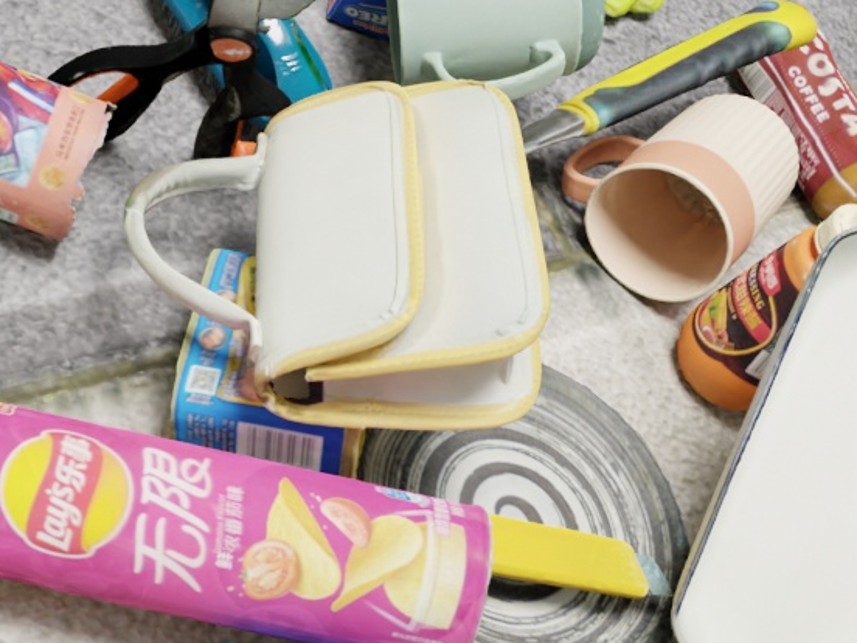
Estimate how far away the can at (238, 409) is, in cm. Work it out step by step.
Endpoints: (173, 391), (364, 433)
Actual size ≈ 8.7 cm
Size in pixels = sqrt((364 - 173)^2 + (433 - 391)^2) = 196 px
Focal length ≈ 1420 px
Depth = focal length * actual size / size in pixels = 1420 * 8.7 / 196 = 63.0 cm
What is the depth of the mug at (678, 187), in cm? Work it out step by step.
Endpoints: (612, 278), (776, 115)
Actual size ≈ 13.0 cm
Size in pixels = sqrt((776 - 612)^2 + (278 - 115)^2) = 231 px
Depth = focal length * actual size / size in pixels = 1420 * 13.0 / 231 = 79.9 cm
